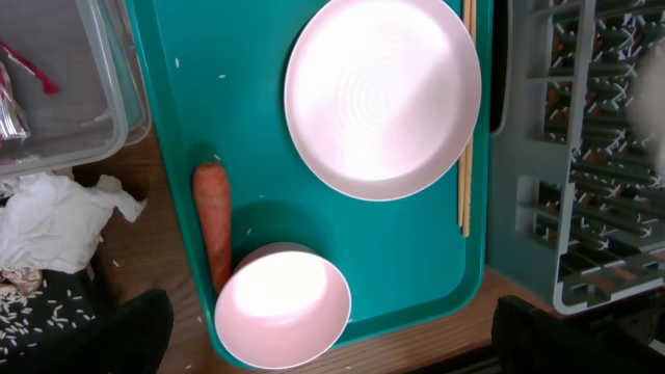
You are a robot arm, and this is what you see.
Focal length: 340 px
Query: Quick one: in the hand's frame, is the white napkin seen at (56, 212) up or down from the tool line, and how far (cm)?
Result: Down by 3.8 centimeters
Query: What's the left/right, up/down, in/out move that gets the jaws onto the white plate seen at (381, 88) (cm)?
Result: Right by 4.4 centimeters, up by 1.8 centimeters and forward by 24.5 centimeters
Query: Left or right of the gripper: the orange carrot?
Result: Left
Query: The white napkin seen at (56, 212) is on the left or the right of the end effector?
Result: Left
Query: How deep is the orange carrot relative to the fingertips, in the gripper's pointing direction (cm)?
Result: 17.2 centimeters
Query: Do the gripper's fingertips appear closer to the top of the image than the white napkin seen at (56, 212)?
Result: No
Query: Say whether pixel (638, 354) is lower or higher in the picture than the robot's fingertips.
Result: Lower
